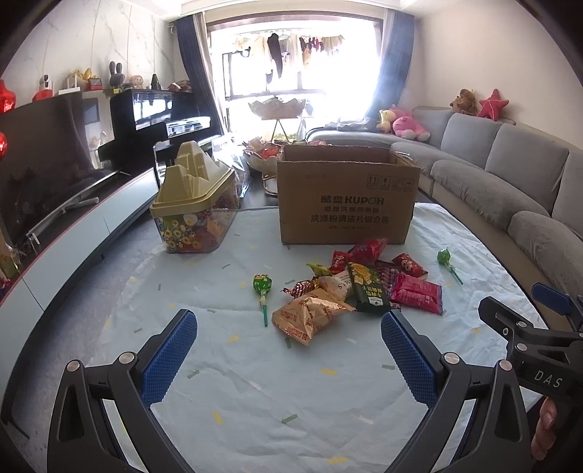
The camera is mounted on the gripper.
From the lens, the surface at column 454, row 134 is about 4.8 ft away.
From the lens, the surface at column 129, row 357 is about 0.2 ft away.
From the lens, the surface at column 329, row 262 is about 1.2 ft away.
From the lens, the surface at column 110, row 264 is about 3.5 ft away.
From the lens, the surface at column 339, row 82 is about 9.9 ft away.
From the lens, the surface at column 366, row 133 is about 6.2 ft away.
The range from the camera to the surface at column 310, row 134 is 6.8 ft.
